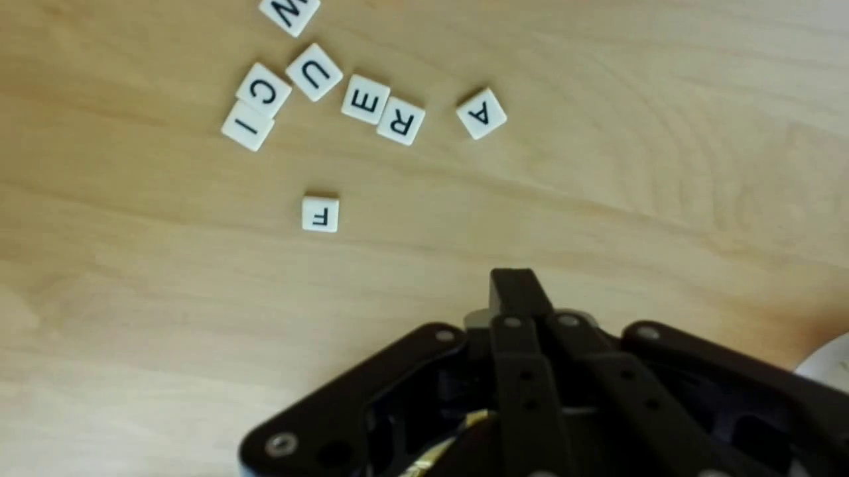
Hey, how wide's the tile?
I'd say 2.0 centimetres.
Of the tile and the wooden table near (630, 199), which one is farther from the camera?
It's the wooden table.
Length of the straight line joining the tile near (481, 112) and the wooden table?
Approximately 10.0 centimetres.
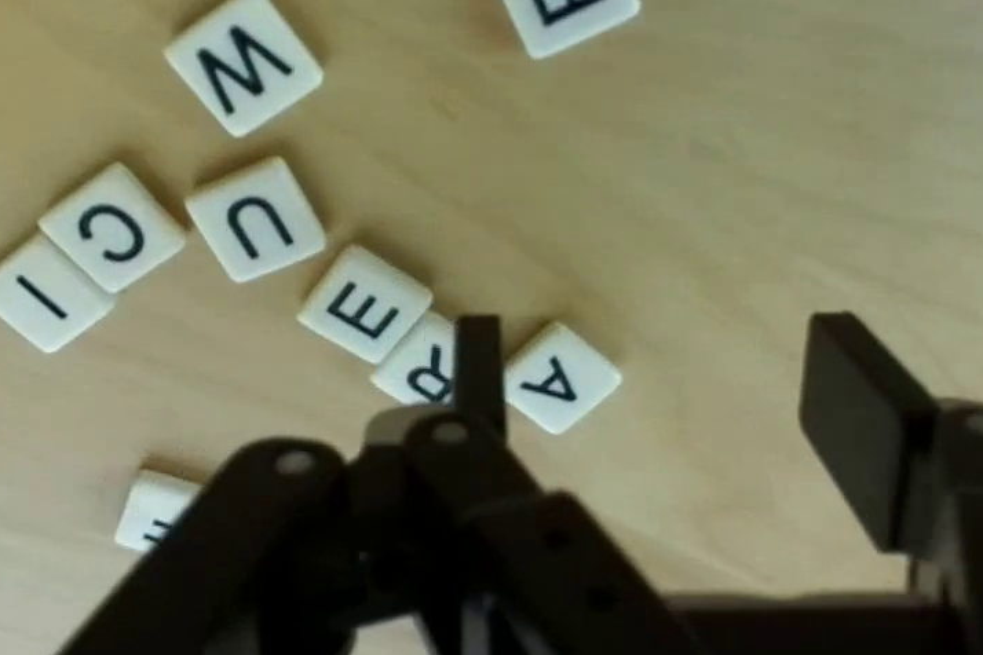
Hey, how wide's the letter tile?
I'd say 1.9 centimetres.
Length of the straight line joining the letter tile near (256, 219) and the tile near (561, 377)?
Approximately 6.5 centimetres.
